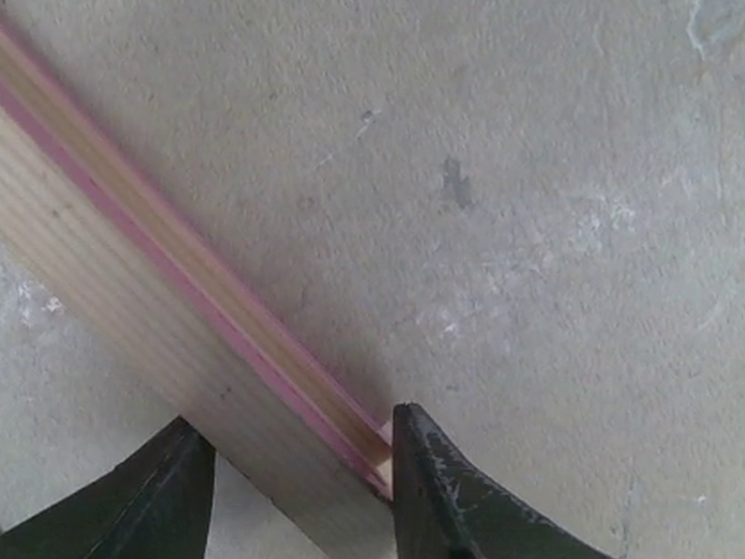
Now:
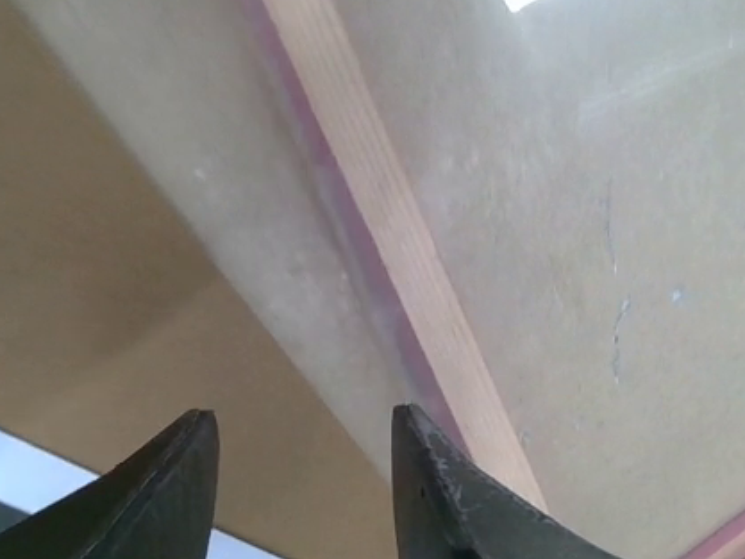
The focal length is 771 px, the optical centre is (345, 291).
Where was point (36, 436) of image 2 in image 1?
out of view
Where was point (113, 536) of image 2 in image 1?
on the gripper
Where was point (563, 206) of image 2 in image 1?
hidden
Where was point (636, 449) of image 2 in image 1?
out of view
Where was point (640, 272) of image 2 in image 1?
out of view
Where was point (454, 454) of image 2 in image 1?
on the gripper
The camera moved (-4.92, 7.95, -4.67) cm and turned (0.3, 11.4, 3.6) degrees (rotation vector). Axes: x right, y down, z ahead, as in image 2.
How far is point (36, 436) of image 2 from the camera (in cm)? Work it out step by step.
Match in image 1: out of view, so can't triangulate
Estimated depth ≈ 18.4 cm
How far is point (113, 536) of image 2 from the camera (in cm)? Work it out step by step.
Match in image 1: it moves with the camera, so can't triangulate
Estimated depth ≈ 8.3 cm
